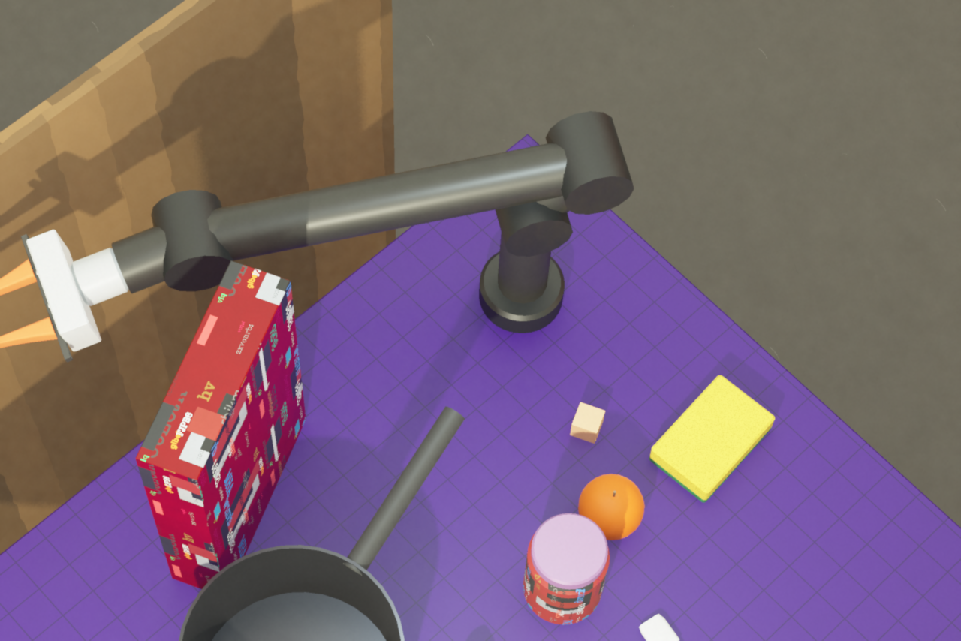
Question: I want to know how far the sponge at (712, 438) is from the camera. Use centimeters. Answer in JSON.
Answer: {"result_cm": 202}

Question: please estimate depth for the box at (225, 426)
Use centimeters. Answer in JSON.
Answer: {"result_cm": 174}

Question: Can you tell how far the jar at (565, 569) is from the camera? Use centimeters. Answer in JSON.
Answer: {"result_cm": 187}

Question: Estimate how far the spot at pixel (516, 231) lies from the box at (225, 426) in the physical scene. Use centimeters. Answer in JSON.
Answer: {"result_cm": 35}

